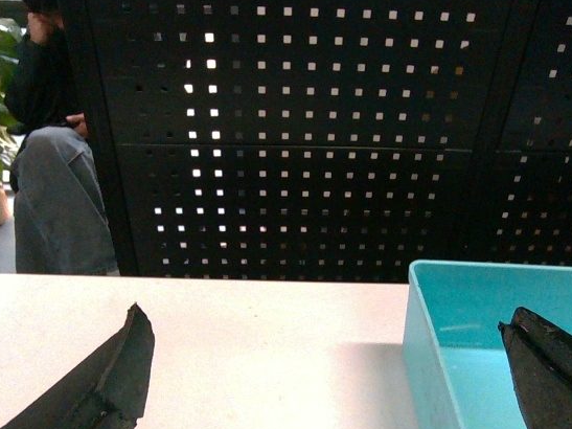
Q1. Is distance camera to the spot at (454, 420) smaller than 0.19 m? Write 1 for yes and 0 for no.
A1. 0

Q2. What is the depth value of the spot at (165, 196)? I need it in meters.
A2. Roughly 0.747 m from the viewpoint.

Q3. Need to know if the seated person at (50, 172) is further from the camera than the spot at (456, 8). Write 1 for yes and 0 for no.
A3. 1

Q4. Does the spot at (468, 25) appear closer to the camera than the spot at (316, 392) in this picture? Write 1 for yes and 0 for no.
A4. 0

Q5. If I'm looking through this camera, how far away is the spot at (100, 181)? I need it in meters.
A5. The depth is 0.721 m.

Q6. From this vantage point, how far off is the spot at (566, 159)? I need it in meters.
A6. The camera is 0.730 m from the spot at (566, 159).

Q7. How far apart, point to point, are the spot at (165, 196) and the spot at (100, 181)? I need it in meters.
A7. Estimated: 0.107 m.

